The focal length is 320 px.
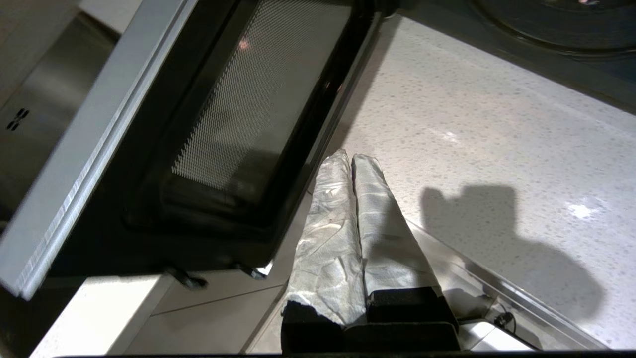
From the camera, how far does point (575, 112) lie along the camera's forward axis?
0.382m

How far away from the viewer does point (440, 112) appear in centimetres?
41.9

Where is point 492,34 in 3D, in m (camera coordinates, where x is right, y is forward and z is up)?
(0.212, 0.393, 0.181)

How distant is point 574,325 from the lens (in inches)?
13.24

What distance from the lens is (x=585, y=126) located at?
0.376 m

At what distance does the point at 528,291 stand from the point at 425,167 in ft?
0.580

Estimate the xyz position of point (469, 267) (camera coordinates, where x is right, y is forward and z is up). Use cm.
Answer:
(17.9, 38.4, -10.1)

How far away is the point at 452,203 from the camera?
15.38 inches

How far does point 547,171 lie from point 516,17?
0.181m

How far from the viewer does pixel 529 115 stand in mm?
393

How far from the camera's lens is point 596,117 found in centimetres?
37.5

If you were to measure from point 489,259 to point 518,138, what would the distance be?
5.90 inches

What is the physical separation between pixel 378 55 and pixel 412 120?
4.32 inches

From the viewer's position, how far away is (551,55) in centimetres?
36.2

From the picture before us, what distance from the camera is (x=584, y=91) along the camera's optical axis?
0.380m

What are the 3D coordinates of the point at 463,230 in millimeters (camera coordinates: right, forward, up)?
(170, 381, -56)

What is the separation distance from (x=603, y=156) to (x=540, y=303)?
0.593 feet

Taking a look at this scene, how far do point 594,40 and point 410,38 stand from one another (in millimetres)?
204
